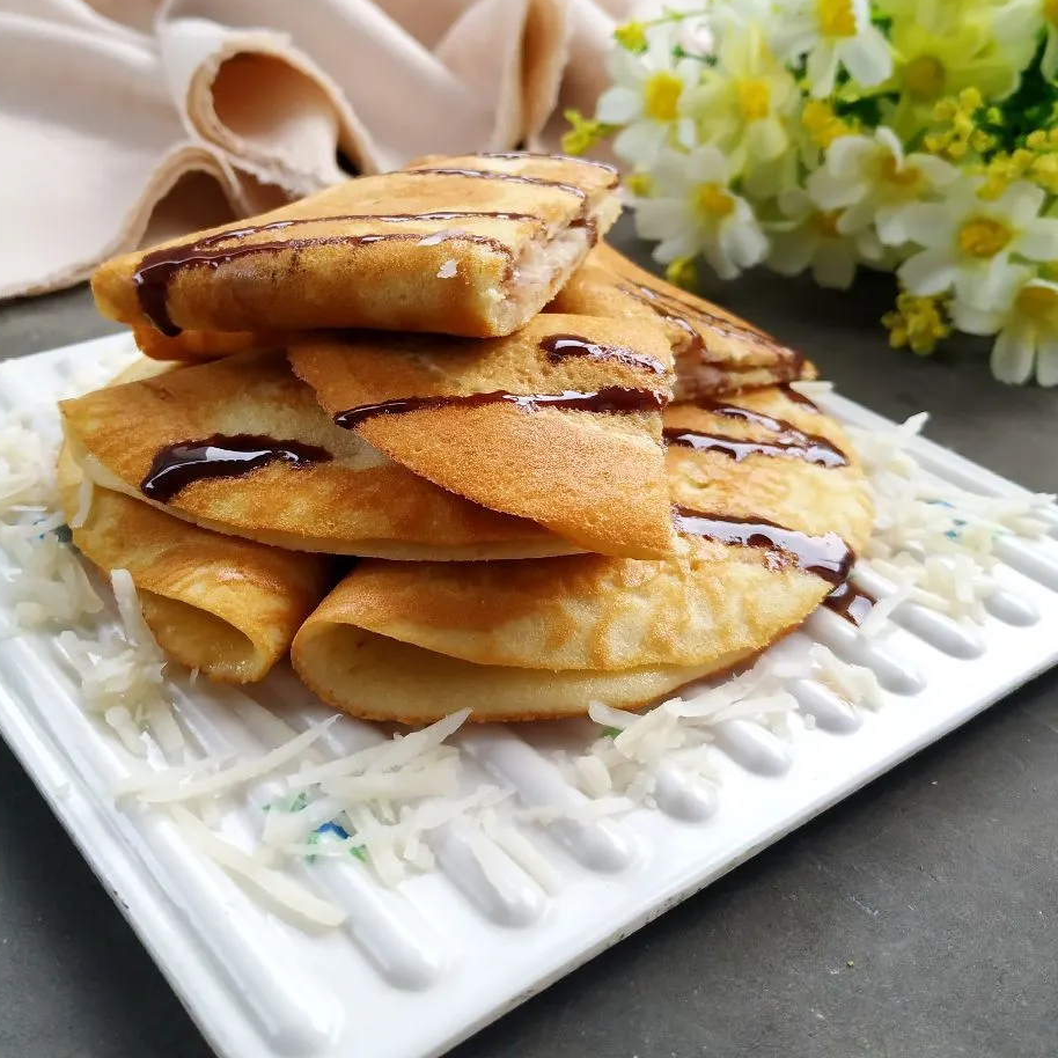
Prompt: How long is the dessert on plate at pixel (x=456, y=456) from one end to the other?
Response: Probably 15.3cm.

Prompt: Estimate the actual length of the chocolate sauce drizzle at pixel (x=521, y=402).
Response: About 6.1cm.

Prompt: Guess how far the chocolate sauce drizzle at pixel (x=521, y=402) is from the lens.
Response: About 33.9cm from the camera.

